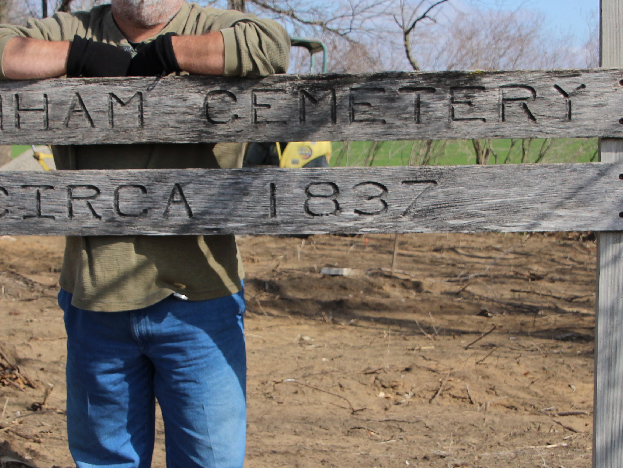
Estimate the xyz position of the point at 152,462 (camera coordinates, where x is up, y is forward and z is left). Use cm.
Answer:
(-106, 438, 74)

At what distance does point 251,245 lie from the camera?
1198 centimetres

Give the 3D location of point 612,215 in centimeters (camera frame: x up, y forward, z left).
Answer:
(5, 269, -83)

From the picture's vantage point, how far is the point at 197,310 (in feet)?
9.36

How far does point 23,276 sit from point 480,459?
560 centimetres

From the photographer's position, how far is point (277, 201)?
276 cm

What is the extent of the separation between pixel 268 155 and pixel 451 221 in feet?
28.3

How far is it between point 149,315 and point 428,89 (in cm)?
105

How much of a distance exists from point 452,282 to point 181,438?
6.77 m

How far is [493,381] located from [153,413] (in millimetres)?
3852

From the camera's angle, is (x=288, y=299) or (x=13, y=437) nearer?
(x=13, y=437)

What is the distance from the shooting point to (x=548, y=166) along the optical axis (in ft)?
8.98

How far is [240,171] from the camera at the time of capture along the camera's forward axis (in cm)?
275

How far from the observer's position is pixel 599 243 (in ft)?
9.26

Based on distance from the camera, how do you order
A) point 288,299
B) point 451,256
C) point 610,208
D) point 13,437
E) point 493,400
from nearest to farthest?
point 610,208, point 13,437, point 493,400, point 288,299, point 451,256

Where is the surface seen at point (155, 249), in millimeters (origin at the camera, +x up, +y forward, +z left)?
(-45, 2826, 468)

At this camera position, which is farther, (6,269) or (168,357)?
(6,269)

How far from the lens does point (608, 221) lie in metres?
2.69

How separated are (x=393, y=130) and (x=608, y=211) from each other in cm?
63

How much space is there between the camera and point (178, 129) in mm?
2757

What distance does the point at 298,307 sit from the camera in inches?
332

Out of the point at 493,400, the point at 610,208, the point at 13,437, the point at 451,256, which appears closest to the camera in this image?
the point at 610,208
